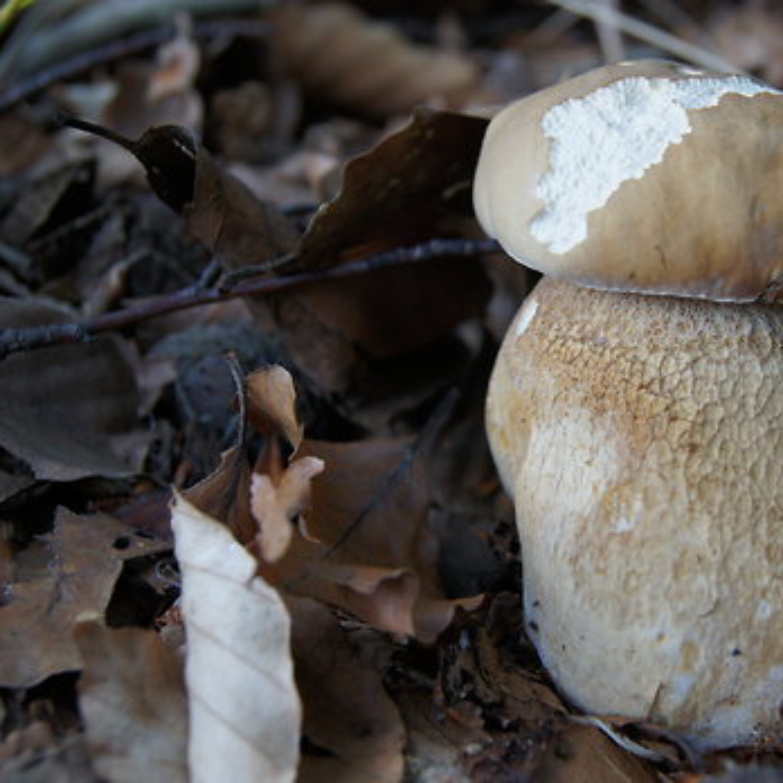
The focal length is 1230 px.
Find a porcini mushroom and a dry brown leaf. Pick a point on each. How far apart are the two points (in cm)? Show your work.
Porcini mushroom: at (703, 379), depth ≈ 20.3 cm
Dry brown leaf: at (376, 223), depth ≈ 24.8 cm
Gap in the image plane ≈ 6.9 cm
Depth gap = 24.8 - 20.3 = 4.5 cm
Distance = √(gap in the image plane² + depth gap²) = √(6.9² + 4.5²) = 8.2 cm
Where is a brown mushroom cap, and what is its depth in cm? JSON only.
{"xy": [703, 192], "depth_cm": 18.0}
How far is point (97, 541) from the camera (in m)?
0.20
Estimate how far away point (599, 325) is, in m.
0.21
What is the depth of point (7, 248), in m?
0.27
